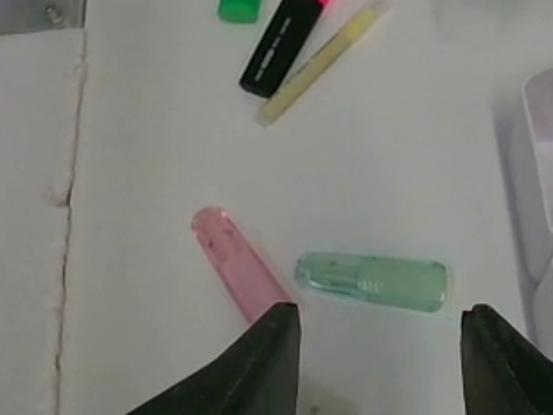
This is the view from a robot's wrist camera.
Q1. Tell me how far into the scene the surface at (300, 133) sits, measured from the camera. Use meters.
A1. I'd say 0.441 m.

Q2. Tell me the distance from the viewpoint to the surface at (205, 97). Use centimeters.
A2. About 46.2 cm.

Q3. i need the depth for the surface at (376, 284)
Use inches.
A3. Roughly 15.2 in from the viewpoint.

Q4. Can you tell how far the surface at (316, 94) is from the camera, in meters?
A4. 0.450 m from the camera.

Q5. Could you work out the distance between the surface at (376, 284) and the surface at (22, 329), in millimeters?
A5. 199 mm or so.

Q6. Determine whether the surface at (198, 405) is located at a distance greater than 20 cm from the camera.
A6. No.

